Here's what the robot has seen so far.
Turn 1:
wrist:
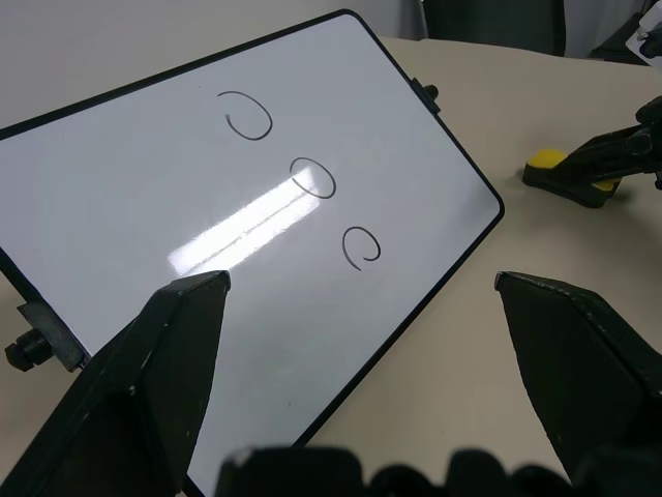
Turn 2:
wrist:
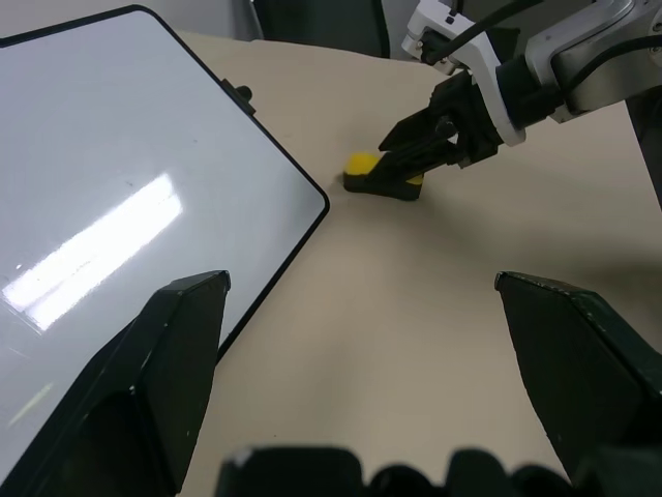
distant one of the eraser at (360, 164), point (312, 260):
The eraser at (360, 164)
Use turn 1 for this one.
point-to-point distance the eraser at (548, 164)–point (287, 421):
291 millimeters
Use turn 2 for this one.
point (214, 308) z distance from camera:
94 millimeters
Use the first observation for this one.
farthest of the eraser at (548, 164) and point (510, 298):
The eraser at (548, 164)
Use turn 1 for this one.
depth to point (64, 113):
195 millimeters
